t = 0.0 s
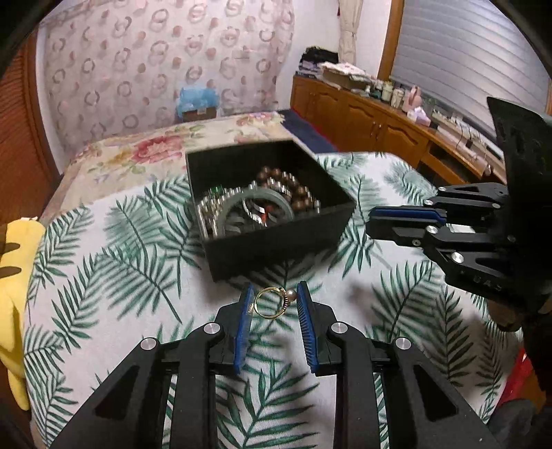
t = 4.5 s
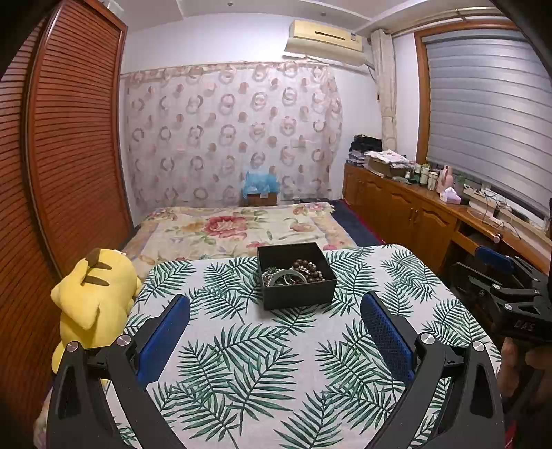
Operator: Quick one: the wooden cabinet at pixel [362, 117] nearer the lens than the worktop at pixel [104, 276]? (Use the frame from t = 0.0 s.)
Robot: no
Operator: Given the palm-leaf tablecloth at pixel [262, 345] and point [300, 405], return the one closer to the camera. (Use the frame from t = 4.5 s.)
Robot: point [300, 405]
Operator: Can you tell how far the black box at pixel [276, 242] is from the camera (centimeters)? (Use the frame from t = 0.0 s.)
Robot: 16.0
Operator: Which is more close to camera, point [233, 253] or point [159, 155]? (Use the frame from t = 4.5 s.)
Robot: point [233, 253]
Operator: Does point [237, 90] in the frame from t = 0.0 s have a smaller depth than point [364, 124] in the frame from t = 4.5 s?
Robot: yes
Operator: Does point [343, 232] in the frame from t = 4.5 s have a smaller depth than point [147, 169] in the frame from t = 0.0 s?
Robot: no
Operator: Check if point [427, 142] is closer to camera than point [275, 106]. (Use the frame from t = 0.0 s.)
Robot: yes
